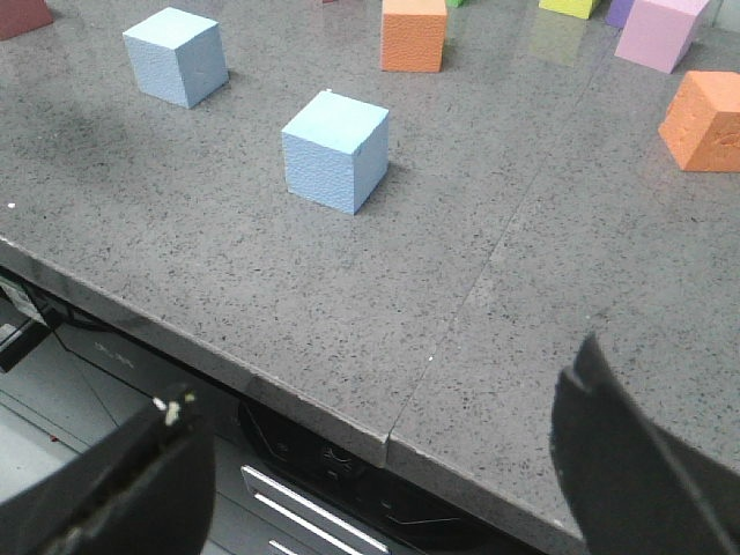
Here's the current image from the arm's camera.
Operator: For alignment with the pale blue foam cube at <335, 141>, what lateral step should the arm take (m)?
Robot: From here, 0.027 m to the left.
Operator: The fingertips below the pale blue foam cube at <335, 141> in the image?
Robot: Yes.
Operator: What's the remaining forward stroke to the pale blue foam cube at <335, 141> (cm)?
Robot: Roughly 30.9 cm ahead of the tips.
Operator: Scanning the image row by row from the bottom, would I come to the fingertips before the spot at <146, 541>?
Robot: No.
